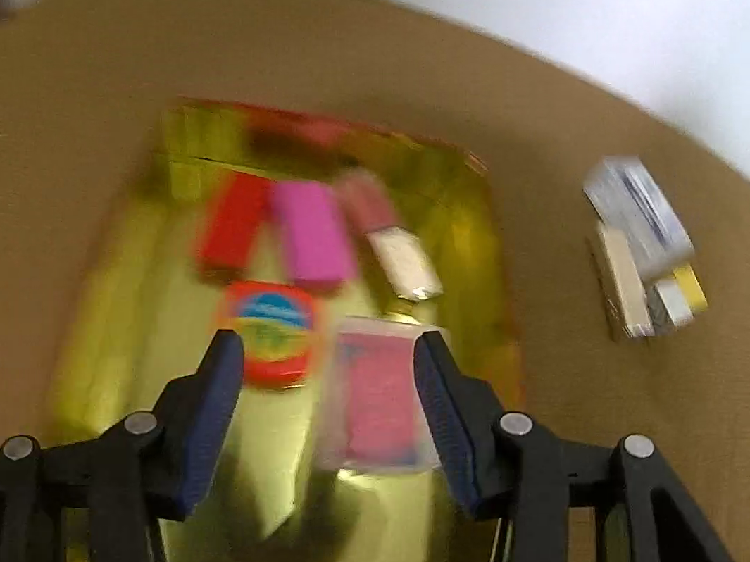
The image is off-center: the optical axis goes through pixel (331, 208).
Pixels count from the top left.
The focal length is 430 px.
Q1. position of the pink-and-gold lipstick wrt camera, x right, y down, z forward, units cm?
A1. (3.3, 1.2, 22.9)

